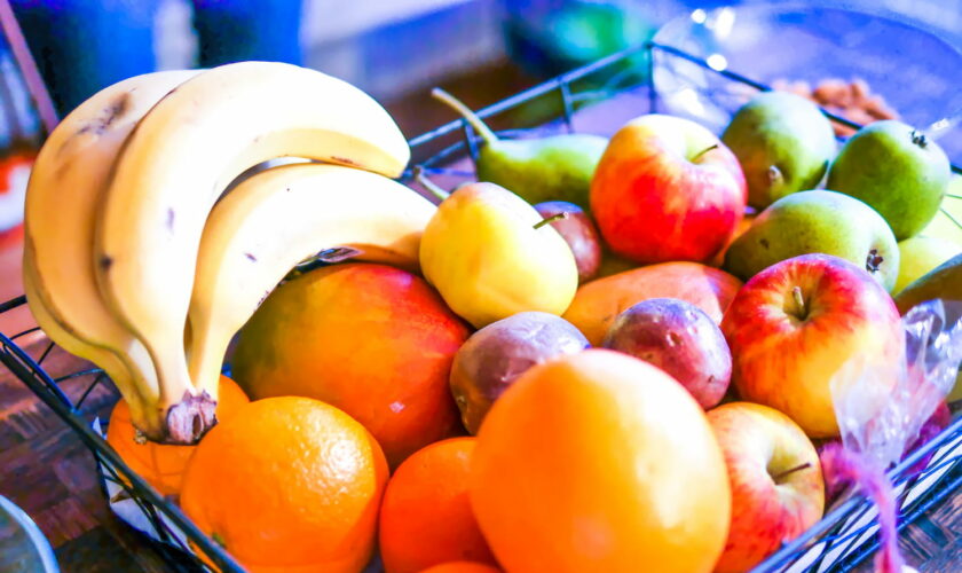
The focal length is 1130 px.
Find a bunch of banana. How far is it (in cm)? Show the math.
Position in the image: (192, 241)
Endpoints: (41, 323), (375, 103)
Span in pixels = √((375 − 41)² + (323 − 103)²) = 400 px
Real span ≈ 16.6 cm
Distance from the camera = focal length × real span ÷ span in pixels = 1130 × 16.6 ÷ 400 = 46.9 cm
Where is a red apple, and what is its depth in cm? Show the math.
Position in the image: (811, 336)
Endpoints: (733, 370), (893, 304)
Span in pixels = √((893 − 733)² + (370 − 304)²) = 173 px
Real span ≈ 7.5 cm
Distance from the camera = focal length × real span ÷ span in pixels = 1130 × 7.5 ÷ 173 = 49.0 cm
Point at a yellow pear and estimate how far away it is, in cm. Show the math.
Position in the image: (496, 256)
Endpoints: (428, 221), (574, 296)
Span in pixels = √((574 − 428)² + (296 − 221)²) = 164 px
Real span ≈ 7.5 cm
Distance from the camera = focal length × real span ÷ span in pixels = 1130 × 7.5 ÷ 164 = 51.7 cm
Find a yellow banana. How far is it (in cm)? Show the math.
Position in the image: (197, 179)
Endpoints: (115, 313), (310, 72)
Span in pixels = √((310 − 115)² + (313 − 72)²) = 310 px
Real span ≈ 12.7 cm
Distance from the camera = focal length × real span ÷ span in pixels = 1130 × 12.7 ÷ 310 = 46.3 cm
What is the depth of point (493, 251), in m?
0.52
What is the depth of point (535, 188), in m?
0.66
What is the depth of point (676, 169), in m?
0.58
